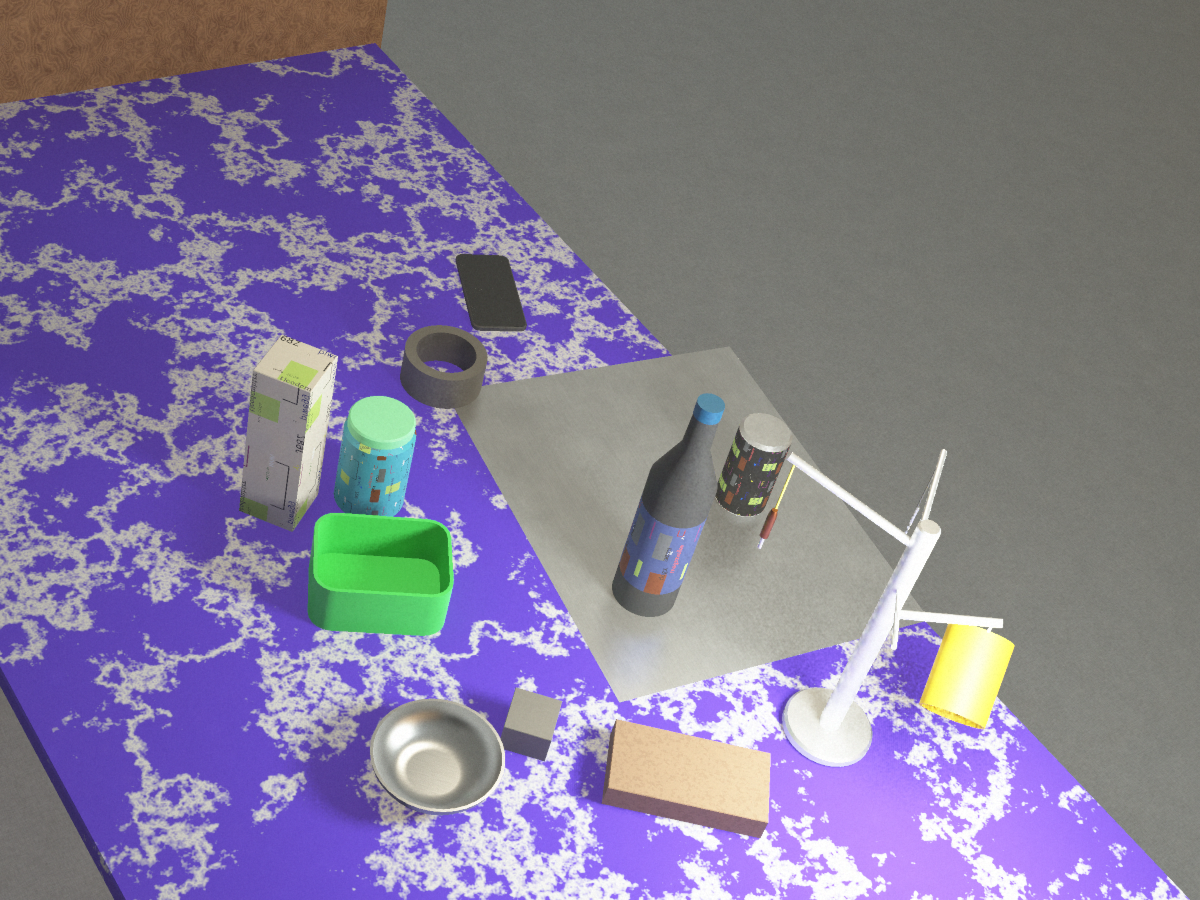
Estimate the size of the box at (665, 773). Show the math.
Physical size ≈ 17.1 cm
Edge pixels: (607, 761), (768, 796)
Apparent size = √((768 - 607)² + (796 - 761)²) = 165 px
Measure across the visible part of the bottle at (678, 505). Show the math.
Physical size ≈ 7.5 cm
Edge pixels: (642, 493), (707, 515)
Apparent size = √((707 - 642)² + (515 - 493)²) = 69 px
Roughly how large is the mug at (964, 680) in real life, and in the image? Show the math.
Physical size ≈ 9.7 cm
Edge pixels: (950, 719), (983, 629)
Apparent size = √((983 - 950)² + (719 - 629)²) = 96 px
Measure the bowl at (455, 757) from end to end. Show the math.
Physical size ≈ 13.5 cm
Edge pixels: (370, 757), (504, 757)
Apparent size = 504 - 370 = 134 px
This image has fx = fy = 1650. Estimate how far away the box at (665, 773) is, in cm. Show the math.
Distance = focal length · physical size / apparent size = 1650 · 17.1 / 165 = 171.0 cm
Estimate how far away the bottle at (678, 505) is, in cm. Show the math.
Distance = focal length · physical size / apparent size = 1650 · 7.5 / 69 = 179.3 cm
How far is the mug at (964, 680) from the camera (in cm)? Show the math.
Distance = focal length · physical size / apparent size = 1650 · 9.7 / 96 = 166.7 cm
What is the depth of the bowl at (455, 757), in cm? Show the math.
Distance = focal length · physical size / apparent size = 1650 · 13.5 / 134 = 166.2 cm
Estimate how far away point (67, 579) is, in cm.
174.7
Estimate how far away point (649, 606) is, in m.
1.875
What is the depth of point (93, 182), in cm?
223.5
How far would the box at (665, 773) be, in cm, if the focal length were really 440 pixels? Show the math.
Distance = focal length · physical size / apparent size = 440 · 17.1 / 165 = 45.6 cm
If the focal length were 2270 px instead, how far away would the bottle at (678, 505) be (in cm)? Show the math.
Distance = focal length · physical size / apparent size = 2270 · 7.5 / 69 = 246.7 cm
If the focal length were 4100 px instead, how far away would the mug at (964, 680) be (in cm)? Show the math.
Distance = focal length · physical size / apparent size = 4100 · 9.7 / 96 = 414.3 cm
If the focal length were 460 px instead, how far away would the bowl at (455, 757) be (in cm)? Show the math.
Distance = focal length · physical size / apparent size = 460 · 13.5 / 134 = 46.3 cm
